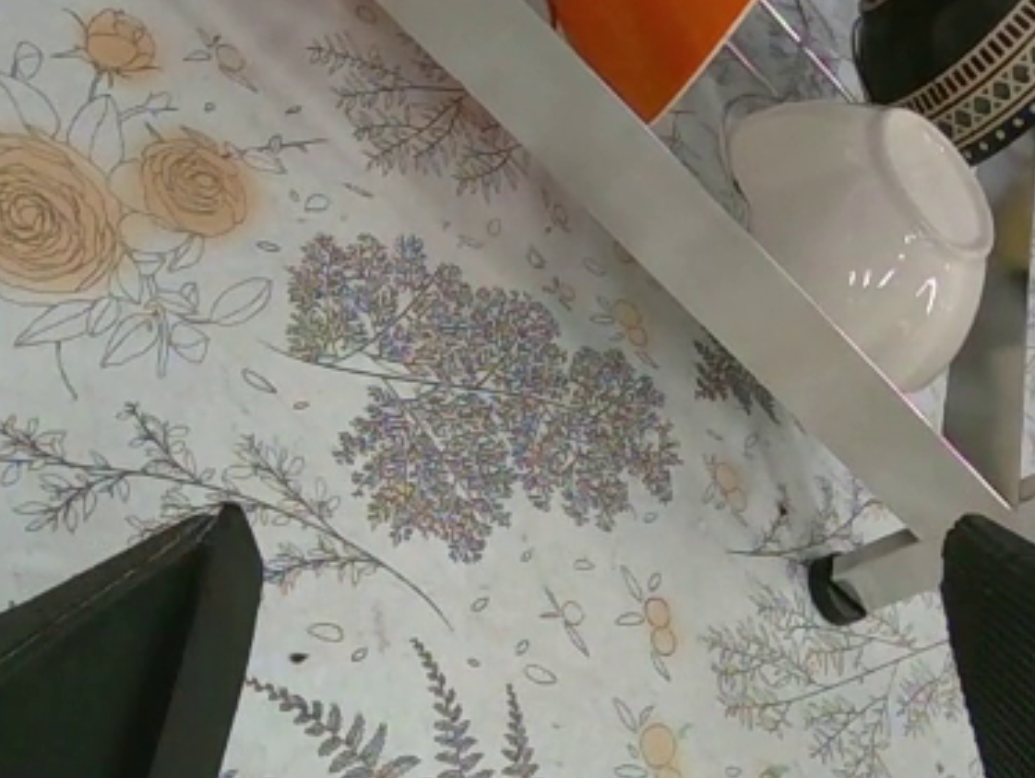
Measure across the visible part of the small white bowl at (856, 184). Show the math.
True size ≈ 8.5 cm
Edge pixels: (776, 108), (972, 319)
Size in pixels = sqrt((972 - 776)^2 + (319 - 108)^2) = 288 px
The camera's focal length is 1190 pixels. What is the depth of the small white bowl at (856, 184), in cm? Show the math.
Depth = focal length * true size / size in pixels = 1190 * 8.5 / 288 = 35.1 cm
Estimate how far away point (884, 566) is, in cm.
37.6
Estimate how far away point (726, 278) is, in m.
0.304
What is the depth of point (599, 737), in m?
0.300
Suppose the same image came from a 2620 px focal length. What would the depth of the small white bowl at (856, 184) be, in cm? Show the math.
Depth = focal length * true size / size in pixels = 2620 * 8.5 / 288 = 77.3 cm
